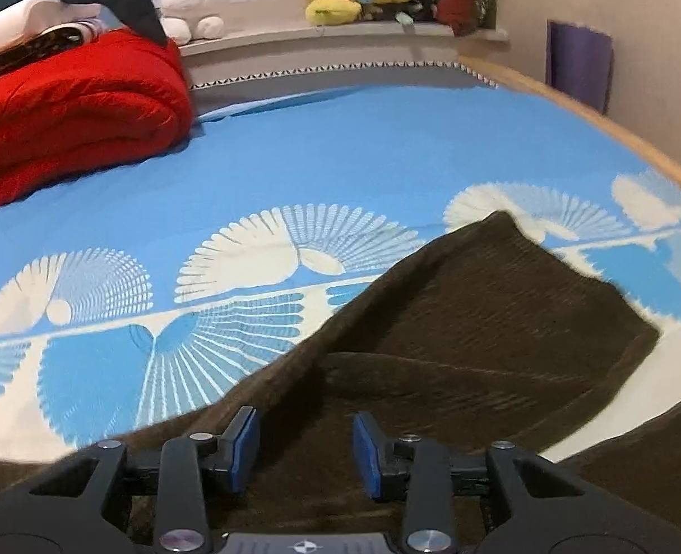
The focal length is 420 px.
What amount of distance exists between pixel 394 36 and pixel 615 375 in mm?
1160

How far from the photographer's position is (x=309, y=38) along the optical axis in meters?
1.079

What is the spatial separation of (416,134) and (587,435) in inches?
22.81

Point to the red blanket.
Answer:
(64, 118)

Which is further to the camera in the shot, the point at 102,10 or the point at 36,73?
the point at 102,10

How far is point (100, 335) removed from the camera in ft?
1.187

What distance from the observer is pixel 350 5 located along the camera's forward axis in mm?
1063

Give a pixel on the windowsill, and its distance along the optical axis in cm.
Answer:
(355, 30), 109.0 cm

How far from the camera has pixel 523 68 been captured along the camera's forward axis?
1195mm

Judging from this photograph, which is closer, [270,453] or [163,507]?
[163,507]

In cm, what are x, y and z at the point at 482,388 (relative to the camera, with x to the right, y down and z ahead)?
(10.1, 7.7, 27.8)

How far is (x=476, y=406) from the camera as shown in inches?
10.75

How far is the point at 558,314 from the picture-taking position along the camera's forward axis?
1.159 ft

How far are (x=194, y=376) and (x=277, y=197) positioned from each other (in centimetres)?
29.3

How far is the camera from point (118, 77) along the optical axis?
58.9cm

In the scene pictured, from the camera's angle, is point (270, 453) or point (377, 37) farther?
point (377, 37)

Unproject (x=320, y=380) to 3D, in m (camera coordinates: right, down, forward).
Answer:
(-0.013, 0.070, 0.279)

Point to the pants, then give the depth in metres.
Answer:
(479, 337), 0.340 metres

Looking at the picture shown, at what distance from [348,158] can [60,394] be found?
50.9cm

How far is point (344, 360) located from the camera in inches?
11.18
